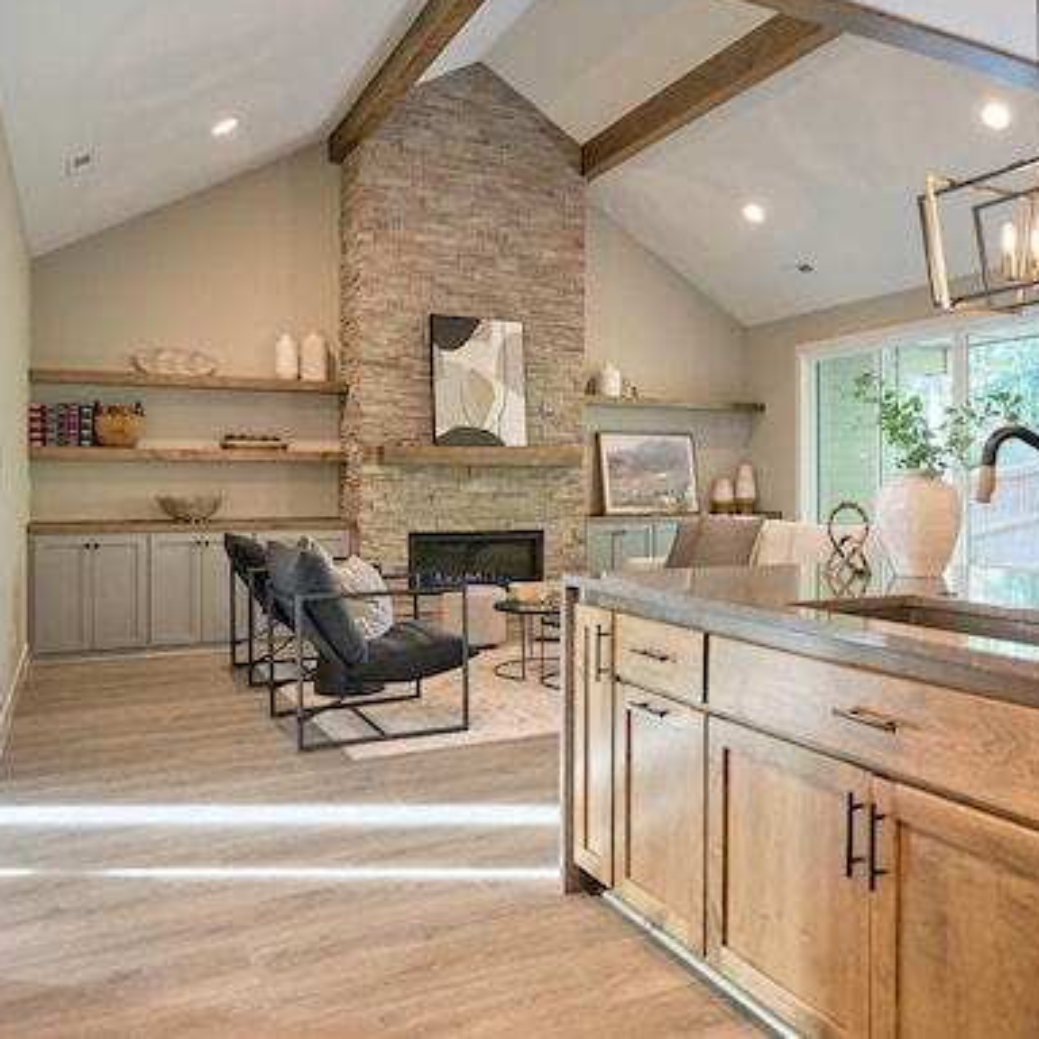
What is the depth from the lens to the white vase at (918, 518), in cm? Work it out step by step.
Opposite edges: (918, 469), (918, 580)
Real size across the line of sight ≈ 27.0 cm
Apparent size = 580 - 469 = 111 px
Focal length ≈ 1010 px
Distance = focal length · real size / apparent size = 1010 · 27.0 / 111 = 245.7 cm
